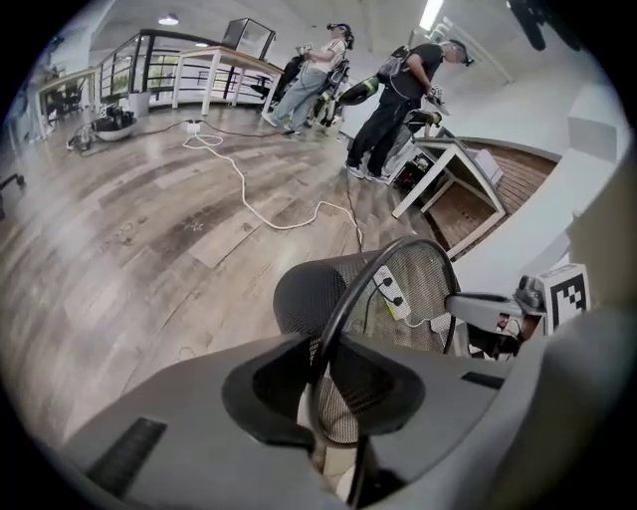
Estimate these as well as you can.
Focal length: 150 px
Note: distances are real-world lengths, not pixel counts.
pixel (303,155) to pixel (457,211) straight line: 183.2 cm
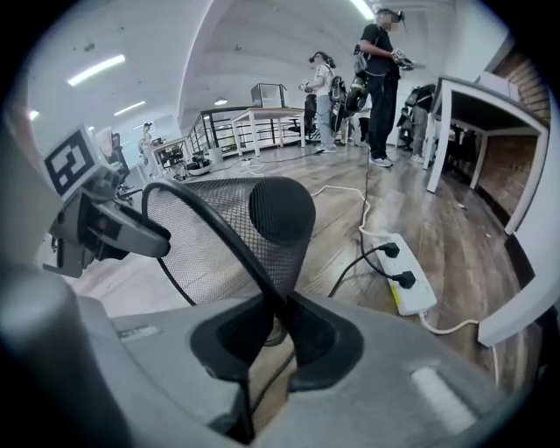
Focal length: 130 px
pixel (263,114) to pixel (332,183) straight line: 211.4 cm
